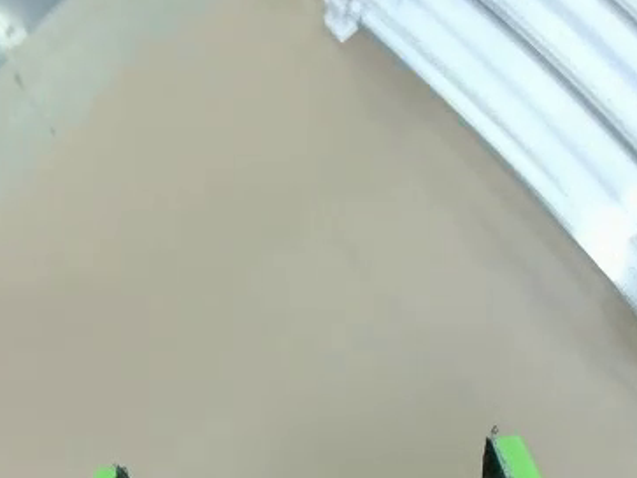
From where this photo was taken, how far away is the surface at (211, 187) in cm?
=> 44.7
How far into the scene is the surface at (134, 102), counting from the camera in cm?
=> 47.4
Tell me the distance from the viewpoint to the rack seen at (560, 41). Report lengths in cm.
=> 40.6
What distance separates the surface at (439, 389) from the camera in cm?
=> 39.2
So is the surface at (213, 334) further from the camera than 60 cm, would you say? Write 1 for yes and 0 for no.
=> 0
